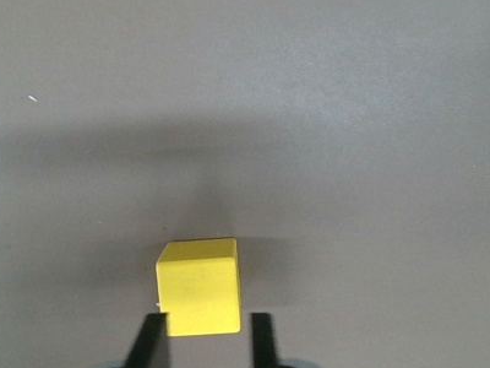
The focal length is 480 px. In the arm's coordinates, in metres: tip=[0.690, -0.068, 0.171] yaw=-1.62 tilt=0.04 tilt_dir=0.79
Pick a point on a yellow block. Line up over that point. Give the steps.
Yellow block: pixel (196, 269)
Where the gripper would land: (229, 228)
Gap right in the picture: about -0.018 m
Gap up in the picture: about -0.015 m
Picture right, in the arm's axes = (cos(yaw), sin(yaw)) = (cos(-1.62), sin(-1.62)) = (-0.049, -0.999)
Picture up, in the arm's axes = (-sin(yaw), cos(yaw)) = (0.999, -0.049)
Move = gap right * picture right + gap up * picture up = -0.018 * (-0.049, -0.999) + (-0.015) * (0.999, -0.049) = (-0.014, 0.019) m
Goal = tip + move = (0.690, -0.068) + (-0.014, 0.019) = (0.676, -0.049) m
Length of the move = sqrt((-0.014)^2 + 0.019^2) = 0.024 m
Lined up before the move (within 0.02 m)? 0.024 >= 0.02, so no
